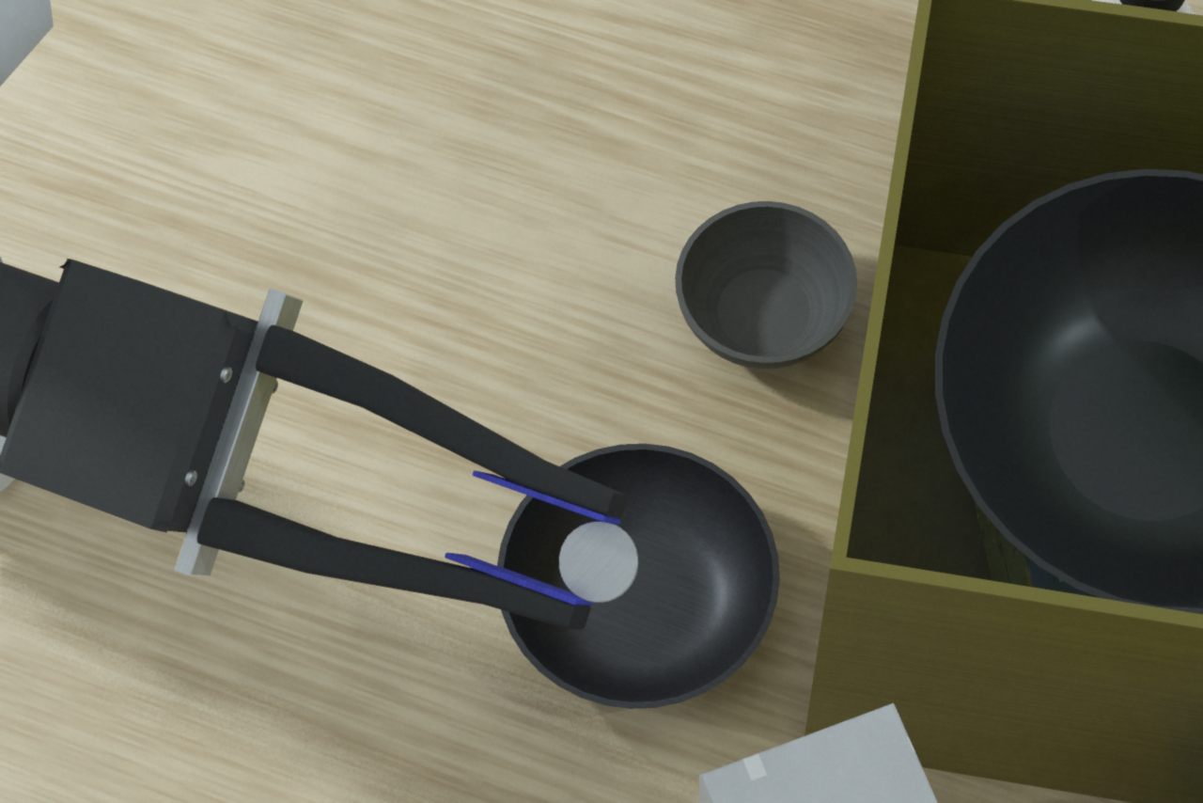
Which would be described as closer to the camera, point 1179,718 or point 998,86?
point 1179,718

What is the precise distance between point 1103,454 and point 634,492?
0.728ft

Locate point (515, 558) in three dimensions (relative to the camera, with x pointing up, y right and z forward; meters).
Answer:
(-0.071, -0.039, 1.135)

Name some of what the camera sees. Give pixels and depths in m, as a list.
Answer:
- bowl (765,284): 1.213 m

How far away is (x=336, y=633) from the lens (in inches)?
45.23

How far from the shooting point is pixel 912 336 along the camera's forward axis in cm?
120.1

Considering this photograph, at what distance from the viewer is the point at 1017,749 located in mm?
1069

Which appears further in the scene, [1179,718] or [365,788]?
[365,788]

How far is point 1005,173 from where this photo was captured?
114.3cm

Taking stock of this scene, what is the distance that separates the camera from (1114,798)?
1.10 meters

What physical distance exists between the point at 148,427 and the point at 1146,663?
15.41 inches

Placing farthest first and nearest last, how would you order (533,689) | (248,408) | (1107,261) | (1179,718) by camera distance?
(533,689), (1107,261), (1179,718), (248,408)

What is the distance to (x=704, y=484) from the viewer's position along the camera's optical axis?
1.15m

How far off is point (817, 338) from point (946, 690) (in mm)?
229

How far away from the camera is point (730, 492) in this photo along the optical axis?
1.14 meters

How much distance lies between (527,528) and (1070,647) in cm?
28.6

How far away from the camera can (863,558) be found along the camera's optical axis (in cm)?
115.4

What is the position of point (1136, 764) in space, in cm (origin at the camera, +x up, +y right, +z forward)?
(-15.2, 22.4, 105.8)
